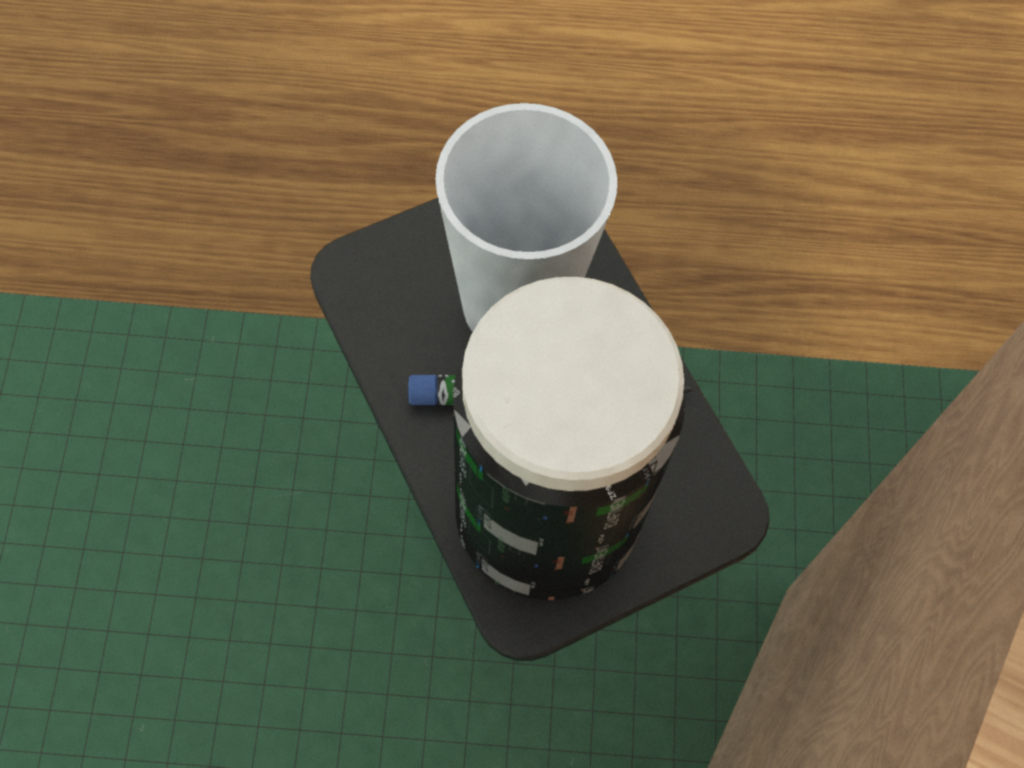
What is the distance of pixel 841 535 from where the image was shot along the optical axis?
624 mm

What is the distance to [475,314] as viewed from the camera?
0.589 meters

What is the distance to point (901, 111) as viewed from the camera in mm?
1665

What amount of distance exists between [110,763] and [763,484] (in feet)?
1.281

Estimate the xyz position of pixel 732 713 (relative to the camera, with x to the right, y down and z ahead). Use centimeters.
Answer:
(11.9, 17.7, 71.3)

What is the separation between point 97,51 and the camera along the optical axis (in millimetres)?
1660

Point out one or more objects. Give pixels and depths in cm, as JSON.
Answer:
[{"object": "jar", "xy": [562, 434], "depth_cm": 43.5}]

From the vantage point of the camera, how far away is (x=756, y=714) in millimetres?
612

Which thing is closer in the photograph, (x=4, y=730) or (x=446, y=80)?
(x=4, y=730)

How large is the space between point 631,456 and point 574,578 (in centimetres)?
11.6

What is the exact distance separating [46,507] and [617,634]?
0.329 m

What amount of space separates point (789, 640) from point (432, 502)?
0.184 m

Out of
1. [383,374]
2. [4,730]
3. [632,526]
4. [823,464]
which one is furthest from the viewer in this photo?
[823,464]

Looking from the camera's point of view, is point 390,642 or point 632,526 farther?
point 390,642

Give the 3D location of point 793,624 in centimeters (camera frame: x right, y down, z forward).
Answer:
(13.6, 11.6, 64.0)

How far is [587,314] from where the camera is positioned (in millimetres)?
453

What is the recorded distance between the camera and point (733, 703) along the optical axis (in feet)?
2.357

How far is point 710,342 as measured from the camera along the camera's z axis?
5.012 feet
